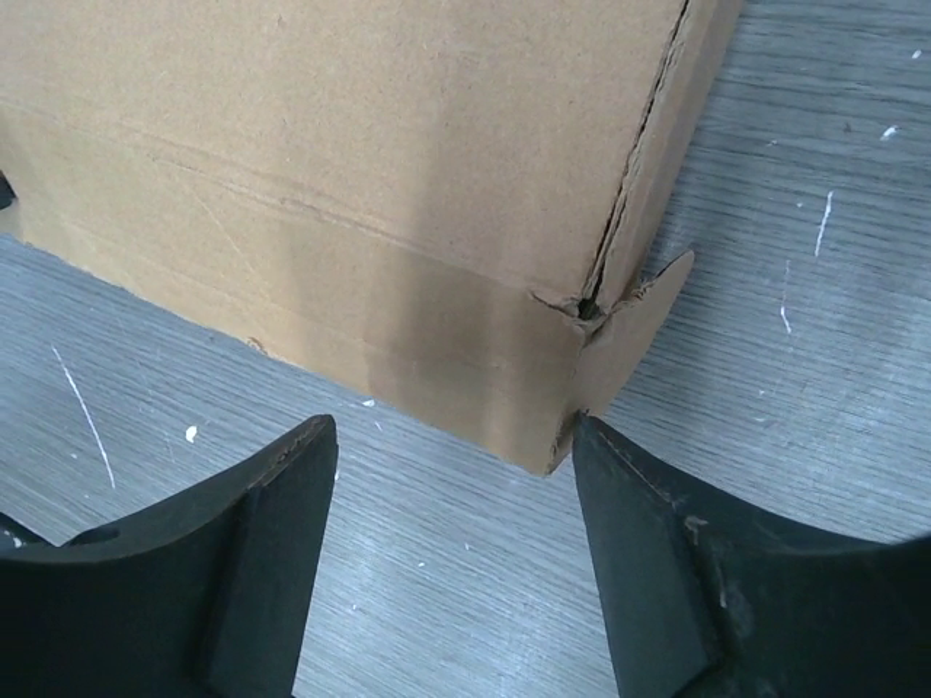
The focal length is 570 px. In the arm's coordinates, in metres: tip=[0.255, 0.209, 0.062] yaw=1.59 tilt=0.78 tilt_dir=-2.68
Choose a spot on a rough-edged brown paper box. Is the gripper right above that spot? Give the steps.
Rough-edged brown paper box: pixel (409, 195)
Spot straight below the gripper: (449, 424)
Offset right in the image: about -0.003 m
Offset up in the image: about 0.056 m
Image right, in the arm's axes = (cos(yaw), sin(yaw)) = (cos(1.59), sin(1.59)) = (-0.019, 1.000)
Image up, in the arm's axes = (-sin(yaw), cos(yaw)) = (-1.000, -0.019)
Move = offset right * image right + offset up * image up = -0.003 * (-0.019, 1.000) + 0.056 * (-1.000, -0.019) = (-0.056, -0.004) m
Target = tip + move = (0.255, 0.209) + (-0.056, -0.004) = (0.199, 0.205) m
Length of the move = sqrt((-0.056)^2 + (-0.004)^2) = 0.056 m
Lined up (within 0.02 m)? 0.056 >= 0.02, so no
